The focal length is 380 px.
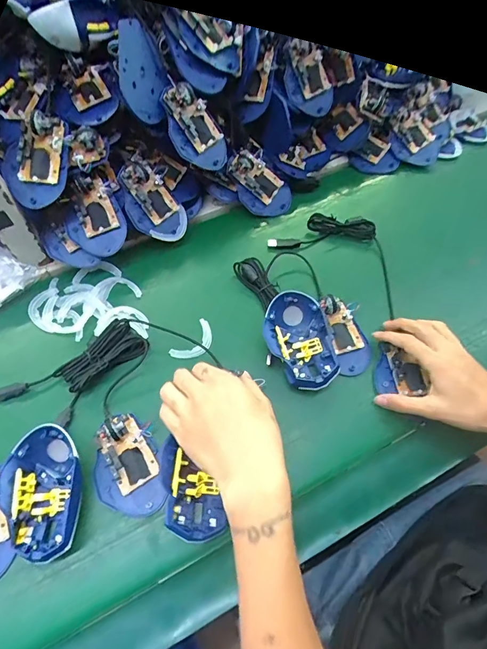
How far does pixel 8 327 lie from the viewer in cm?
48.4

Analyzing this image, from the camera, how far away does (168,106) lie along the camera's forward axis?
471mm

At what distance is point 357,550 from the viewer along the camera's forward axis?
0.447m

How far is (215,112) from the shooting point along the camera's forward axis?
51.2cm

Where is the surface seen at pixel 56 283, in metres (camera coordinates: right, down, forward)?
(-0.253, -0.055, 0.521)

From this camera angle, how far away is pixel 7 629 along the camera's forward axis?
0.351m

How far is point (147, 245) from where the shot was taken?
0.565m

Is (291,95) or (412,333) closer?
(412,333)

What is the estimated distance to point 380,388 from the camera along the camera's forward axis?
0.465 meters

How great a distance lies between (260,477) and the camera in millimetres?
297

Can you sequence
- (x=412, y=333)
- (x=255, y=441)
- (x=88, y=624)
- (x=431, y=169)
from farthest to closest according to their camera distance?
1. (x=431, y=169)
2. (x=412, y=333)
3. (x=88, y=624)
4. (x=255, y=441)

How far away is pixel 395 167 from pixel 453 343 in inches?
13.74

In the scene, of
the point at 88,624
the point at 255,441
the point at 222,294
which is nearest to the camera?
the point at 255,441

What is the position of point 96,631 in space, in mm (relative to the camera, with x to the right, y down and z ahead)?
(-134, 279, 350)

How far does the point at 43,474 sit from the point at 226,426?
221mm

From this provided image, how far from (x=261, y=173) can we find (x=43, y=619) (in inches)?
22.60

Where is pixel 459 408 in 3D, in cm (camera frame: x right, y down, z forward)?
(22.4, 8.8, 39.9)

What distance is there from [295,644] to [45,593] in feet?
0.809

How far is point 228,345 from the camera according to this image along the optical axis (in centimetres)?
53.9

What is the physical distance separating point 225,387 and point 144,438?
145 mm

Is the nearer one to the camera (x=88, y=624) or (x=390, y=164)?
(x=88, y=624)

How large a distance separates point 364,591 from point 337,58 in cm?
68.3
